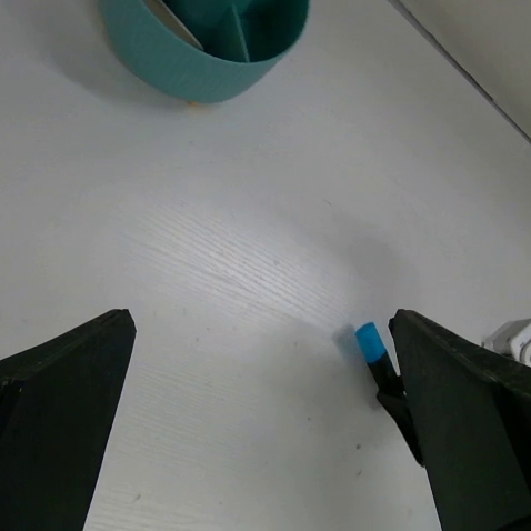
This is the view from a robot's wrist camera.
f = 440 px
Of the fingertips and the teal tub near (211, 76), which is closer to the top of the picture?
the teal tub near (211, 76)
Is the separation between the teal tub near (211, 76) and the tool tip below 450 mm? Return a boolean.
true
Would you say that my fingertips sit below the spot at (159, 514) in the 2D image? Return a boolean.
false
